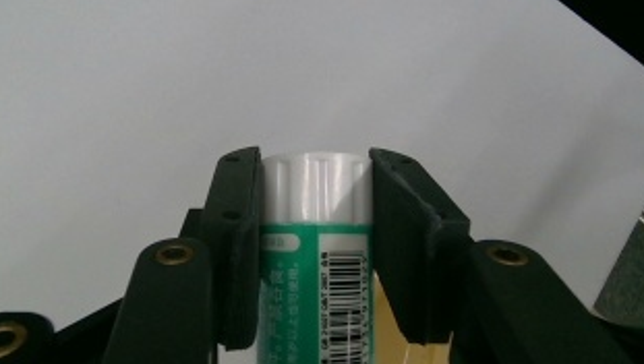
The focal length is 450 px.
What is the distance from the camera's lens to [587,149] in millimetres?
378

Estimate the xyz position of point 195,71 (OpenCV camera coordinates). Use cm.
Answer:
(-8.8, -7.7, 30.6)

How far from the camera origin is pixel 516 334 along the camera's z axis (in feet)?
0.174

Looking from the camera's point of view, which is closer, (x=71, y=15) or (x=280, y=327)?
(x=280, y=327)

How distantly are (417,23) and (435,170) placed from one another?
13.0 centimetres

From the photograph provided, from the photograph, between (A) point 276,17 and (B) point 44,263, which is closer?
(B) point 44,263

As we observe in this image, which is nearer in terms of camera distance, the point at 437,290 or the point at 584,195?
the point at 437,290

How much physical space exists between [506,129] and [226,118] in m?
0.217

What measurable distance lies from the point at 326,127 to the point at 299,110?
22 mm

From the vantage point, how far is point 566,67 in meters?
0.405

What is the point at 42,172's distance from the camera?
256 mm

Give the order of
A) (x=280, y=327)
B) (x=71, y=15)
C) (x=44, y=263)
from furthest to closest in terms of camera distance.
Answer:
(x=71, y=15)
(x=44, y=263)
(x=280, y=327)

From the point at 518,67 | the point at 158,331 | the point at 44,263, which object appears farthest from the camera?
the point at 518,67

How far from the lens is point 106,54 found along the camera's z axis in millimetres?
292

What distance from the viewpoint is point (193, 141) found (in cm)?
28.9

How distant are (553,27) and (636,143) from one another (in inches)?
4.79

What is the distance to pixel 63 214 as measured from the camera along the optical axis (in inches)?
9.93

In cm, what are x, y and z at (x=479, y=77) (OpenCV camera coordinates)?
(12.6, -8.4, 37.4)

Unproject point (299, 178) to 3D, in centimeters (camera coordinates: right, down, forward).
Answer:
(-0.4, -0.1, 8.4)

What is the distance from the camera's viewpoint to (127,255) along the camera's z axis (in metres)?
0.255

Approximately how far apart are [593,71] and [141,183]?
388mm

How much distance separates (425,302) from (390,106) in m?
0.285

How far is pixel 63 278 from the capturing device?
0.241 metres
